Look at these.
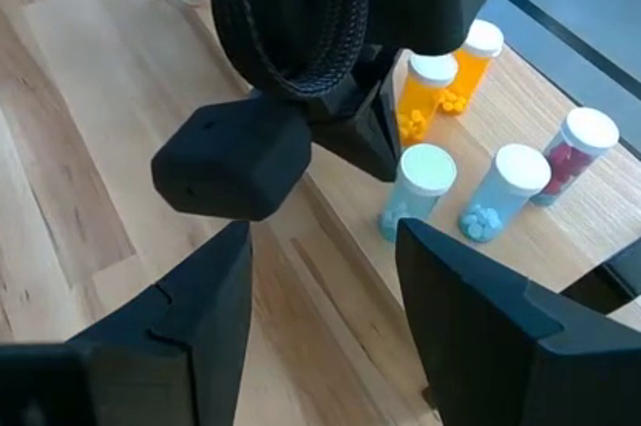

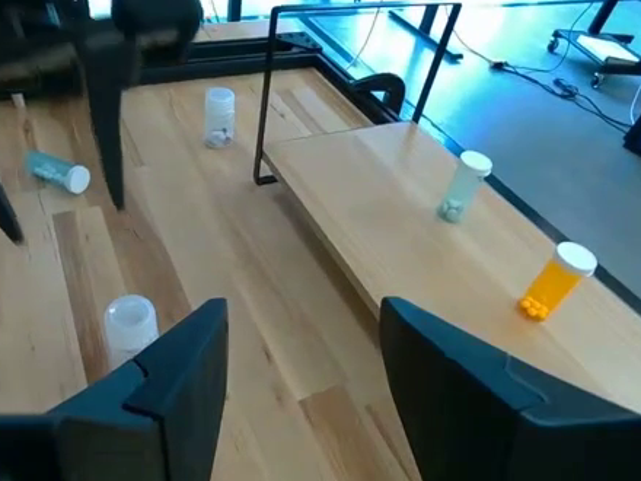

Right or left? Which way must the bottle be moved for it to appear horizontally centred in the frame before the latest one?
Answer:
Left.
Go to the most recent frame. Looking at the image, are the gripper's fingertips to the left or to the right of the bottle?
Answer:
Left.
